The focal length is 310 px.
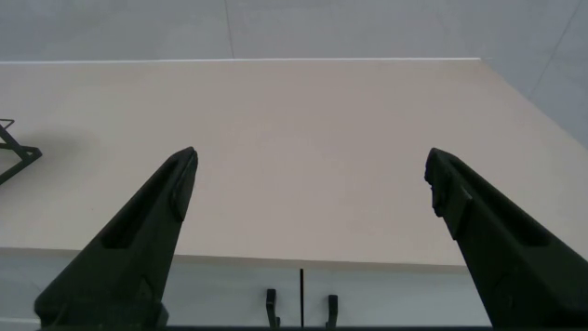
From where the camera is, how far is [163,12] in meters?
0.718

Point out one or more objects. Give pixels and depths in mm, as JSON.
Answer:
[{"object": "rack", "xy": [15, 147], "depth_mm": 432}]

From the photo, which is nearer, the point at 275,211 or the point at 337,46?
the point at 275,211

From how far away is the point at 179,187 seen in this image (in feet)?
0.326

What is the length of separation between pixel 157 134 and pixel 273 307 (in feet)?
1.004

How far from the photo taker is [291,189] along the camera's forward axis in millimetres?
386

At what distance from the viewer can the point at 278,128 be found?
18.73 inches

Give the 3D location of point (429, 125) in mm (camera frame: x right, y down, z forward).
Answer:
(213, -64, 478)

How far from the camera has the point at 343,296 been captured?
1.244 feet

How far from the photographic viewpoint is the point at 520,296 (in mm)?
70

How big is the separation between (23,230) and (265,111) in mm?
353

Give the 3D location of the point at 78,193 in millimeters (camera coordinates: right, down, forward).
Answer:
(-275, 36, 385)

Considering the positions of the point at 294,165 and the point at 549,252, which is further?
the point at 294,165

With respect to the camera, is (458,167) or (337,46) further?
(337,46)

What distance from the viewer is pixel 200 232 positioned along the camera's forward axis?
34.3 cm

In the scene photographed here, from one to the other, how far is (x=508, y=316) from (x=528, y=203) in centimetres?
36.9

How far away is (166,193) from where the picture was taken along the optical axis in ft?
0.302

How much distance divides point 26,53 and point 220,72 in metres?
0.586
